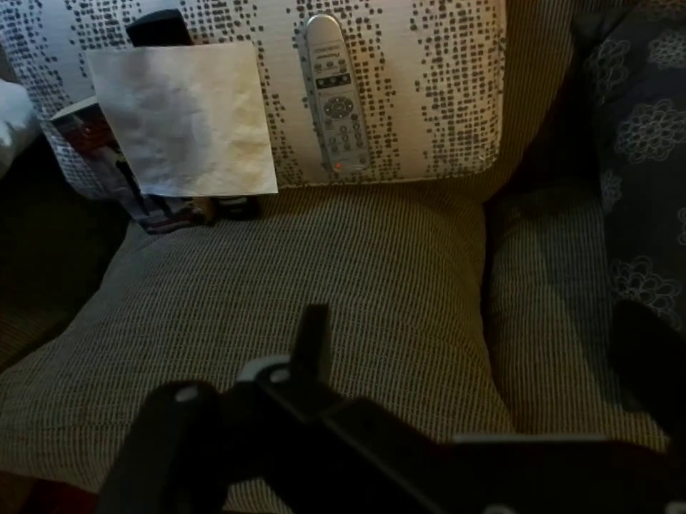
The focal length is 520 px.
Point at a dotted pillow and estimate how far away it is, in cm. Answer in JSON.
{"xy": [426, 43], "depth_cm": 53.2}
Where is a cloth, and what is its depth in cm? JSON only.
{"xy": [179, 95], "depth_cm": 54.1}
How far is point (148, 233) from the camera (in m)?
0.67
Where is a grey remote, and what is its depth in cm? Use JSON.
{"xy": [338, 115], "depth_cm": 54.5}
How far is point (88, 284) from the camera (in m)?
0.69
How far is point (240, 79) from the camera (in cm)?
53.7
